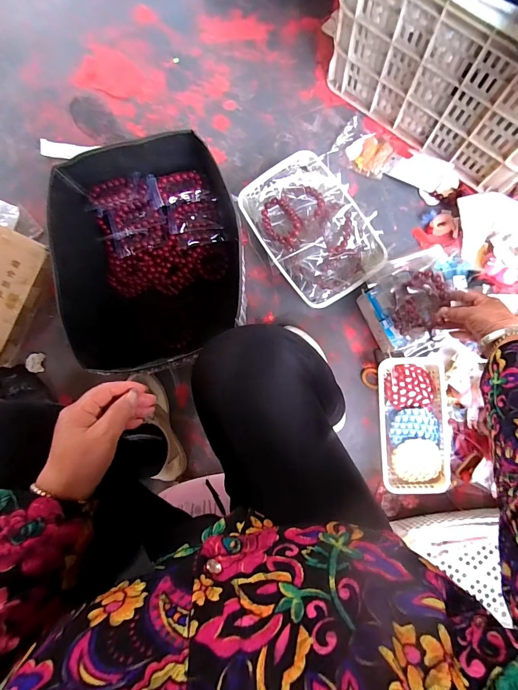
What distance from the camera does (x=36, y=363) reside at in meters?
0.810

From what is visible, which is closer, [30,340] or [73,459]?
[73,459]

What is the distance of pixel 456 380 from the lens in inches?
27.62

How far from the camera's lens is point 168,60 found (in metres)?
0.848

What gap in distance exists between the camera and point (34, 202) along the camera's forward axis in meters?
0.844

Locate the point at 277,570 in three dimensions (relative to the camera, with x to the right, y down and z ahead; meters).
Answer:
(0.012, 0.143, 0.219)

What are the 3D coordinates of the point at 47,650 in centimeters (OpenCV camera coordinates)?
(-12.5, 18.0, 20.4)

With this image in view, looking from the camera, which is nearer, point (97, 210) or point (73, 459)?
point (73, 459)

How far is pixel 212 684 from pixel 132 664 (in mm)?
46

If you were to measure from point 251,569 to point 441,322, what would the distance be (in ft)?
1.546

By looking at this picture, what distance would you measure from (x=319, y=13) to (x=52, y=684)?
121.6 cm

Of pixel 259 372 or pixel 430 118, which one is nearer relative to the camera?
pixel 259 372

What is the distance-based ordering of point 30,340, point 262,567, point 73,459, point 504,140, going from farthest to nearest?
point 30,340
point 504,140
point 73,459
point 262,567

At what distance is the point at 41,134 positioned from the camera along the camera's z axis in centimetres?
85.7

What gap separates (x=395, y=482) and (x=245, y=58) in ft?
3.416

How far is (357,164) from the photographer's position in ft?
2.606

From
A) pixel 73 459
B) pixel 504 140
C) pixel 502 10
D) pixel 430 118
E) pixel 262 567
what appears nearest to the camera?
pixel 262 567

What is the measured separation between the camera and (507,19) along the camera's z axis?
0.492 m

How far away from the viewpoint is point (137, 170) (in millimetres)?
707

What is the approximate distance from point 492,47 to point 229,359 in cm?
63.3

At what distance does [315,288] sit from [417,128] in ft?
1.425

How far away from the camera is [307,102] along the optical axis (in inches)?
32.34

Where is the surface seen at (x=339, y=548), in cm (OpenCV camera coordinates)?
(5.4, 13.6, 23.1)
